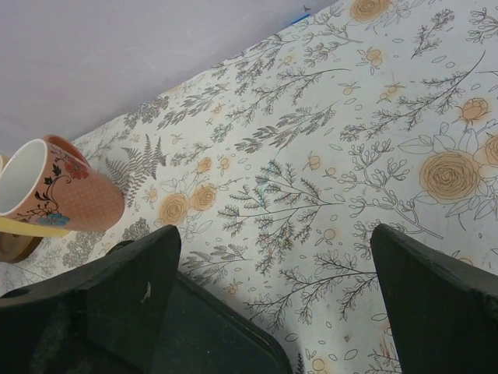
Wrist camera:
1. Placing a thin print of this photo face up on a lightbox and looking down, which side would the pinkish patterned mug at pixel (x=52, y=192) appear on: left or right?
left
2. After a left-right mirror of this image, would the pinkish patterned mug sit in the left or right half?
right
